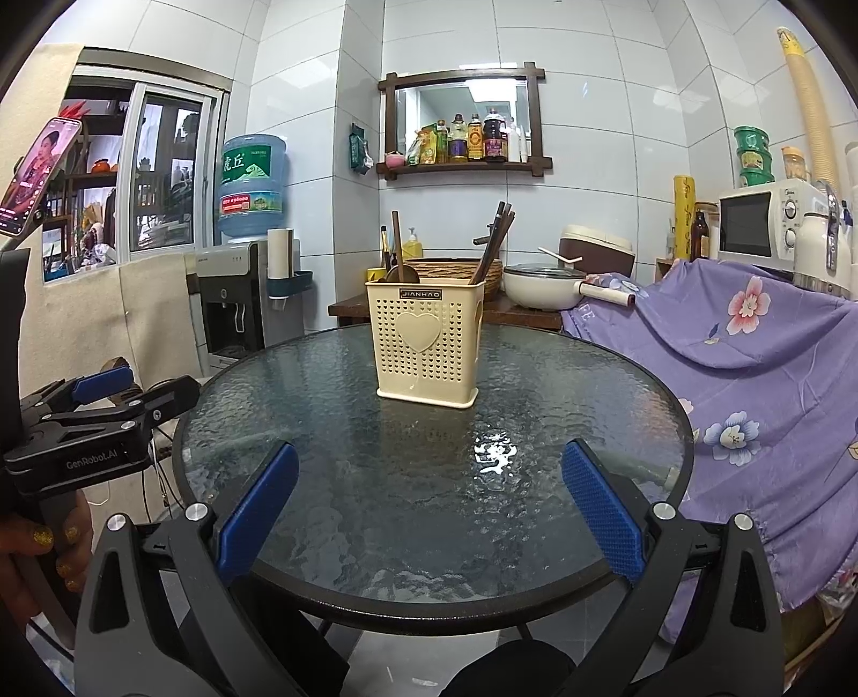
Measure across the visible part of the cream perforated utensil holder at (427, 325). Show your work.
Physical size ≈ 13.5 cm
Edges: (373, 338), (478, 344)
Size in pixels = √((478 − 373)² + (344 − 338)²) = 105 px
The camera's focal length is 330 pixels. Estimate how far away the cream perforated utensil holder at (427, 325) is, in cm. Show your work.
Depth = focal length × physical size ÷ size in pixels = 330 × 13.5 ÷ 105 = 42.4 cm
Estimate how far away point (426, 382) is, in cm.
42.4
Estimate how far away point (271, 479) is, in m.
0.088
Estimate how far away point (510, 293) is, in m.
1.035
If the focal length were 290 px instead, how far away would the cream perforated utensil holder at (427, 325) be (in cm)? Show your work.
Depth = focal length × physical size ÷ size in pixels = 290 × 13.5 ÷ 105 = 37.3 cm
